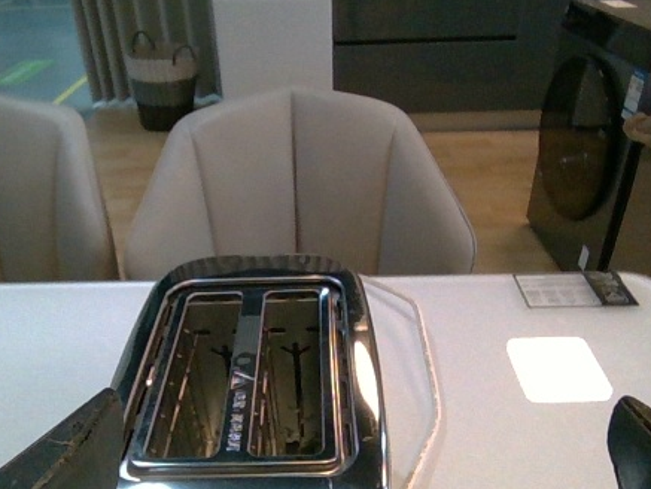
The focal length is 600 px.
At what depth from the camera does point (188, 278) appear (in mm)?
424

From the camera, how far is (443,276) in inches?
30.82

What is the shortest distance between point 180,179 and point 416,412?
494 mm

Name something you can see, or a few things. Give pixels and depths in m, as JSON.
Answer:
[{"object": "toaster", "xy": [240, 452], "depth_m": 0.287}]

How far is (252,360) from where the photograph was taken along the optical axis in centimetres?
34.9

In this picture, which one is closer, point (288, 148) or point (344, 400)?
point (344, 400)

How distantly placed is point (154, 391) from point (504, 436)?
0.350 metres

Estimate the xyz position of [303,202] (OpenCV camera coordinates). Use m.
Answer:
(-0.035, -0.066, 0.939)

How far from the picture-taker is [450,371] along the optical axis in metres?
0.614

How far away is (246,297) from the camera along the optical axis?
409 mm

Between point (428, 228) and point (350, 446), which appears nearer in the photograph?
point (350, 446)

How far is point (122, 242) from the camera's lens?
0.949m

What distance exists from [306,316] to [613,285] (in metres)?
0.502

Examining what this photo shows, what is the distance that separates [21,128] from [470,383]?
773 mm

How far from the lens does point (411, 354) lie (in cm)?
63.8

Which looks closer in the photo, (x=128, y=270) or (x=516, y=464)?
(x=516, y=464)

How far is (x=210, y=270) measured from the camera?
428 millimetres

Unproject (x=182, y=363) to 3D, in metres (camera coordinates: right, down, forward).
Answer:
(-0.090, 0.074, 0.366)
